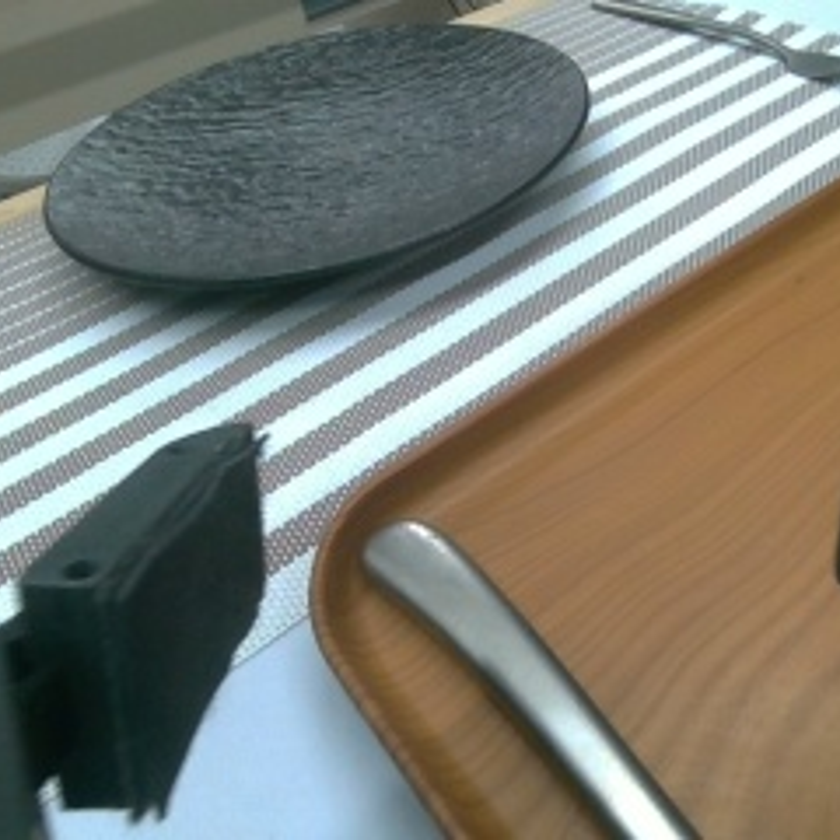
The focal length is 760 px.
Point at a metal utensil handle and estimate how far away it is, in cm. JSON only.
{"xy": [421, 565], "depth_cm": 15.9}
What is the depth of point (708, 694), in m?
0.136
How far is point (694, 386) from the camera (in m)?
0.192
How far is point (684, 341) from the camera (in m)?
0.204
